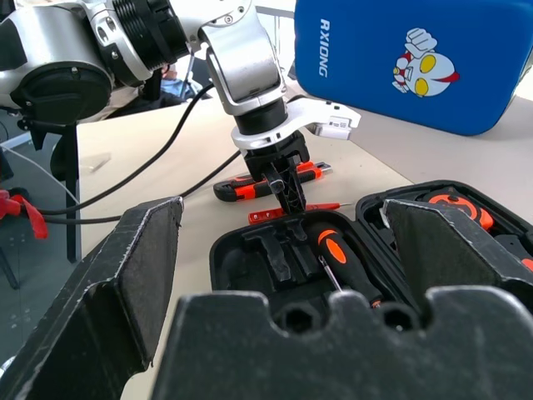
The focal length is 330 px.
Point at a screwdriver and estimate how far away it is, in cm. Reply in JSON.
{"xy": [345, 264], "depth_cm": 27.8}
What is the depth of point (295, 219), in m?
0.331
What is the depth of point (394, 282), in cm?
25.6
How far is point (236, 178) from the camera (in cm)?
41.4
